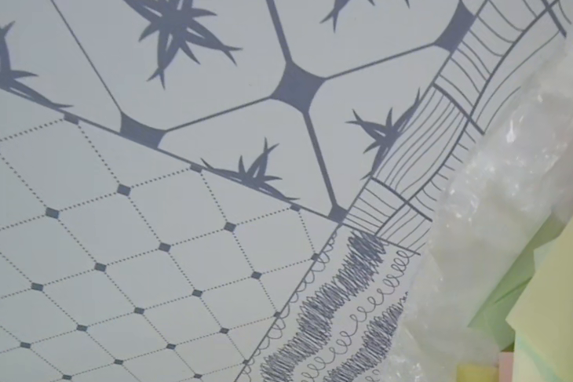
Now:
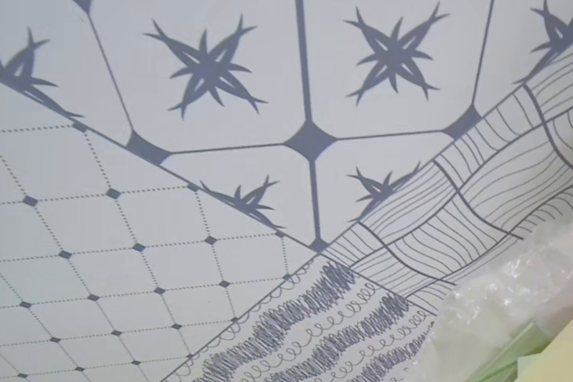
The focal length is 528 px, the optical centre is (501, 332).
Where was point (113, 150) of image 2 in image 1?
[109, 139]
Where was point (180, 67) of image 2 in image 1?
[144, 24]
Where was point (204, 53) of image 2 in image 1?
[163, 2]
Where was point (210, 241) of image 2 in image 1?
[230, 227]
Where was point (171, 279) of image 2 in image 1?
[204, 278]
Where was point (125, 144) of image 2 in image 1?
[119, 130]
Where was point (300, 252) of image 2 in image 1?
[321, 226]
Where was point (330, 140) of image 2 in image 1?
[318, 81]
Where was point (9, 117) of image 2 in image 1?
[6, 121]
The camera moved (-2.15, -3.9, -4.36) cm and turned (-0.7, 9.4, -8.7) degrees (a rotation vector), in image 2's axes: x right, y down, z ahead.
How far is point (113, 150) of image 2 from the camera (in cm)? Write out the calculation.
Same point in image 1: (109, 139)
Lens distortion: small, but non-square pixels can throw off triangulation
Depth ~ 28.0 cm
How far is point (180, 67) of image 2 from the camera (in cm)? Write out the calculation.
Same point in image 1: (144, 24)
Lens distortion: small, but non-square pixels can throw off triangulation
Depth ~ 25.0 cm
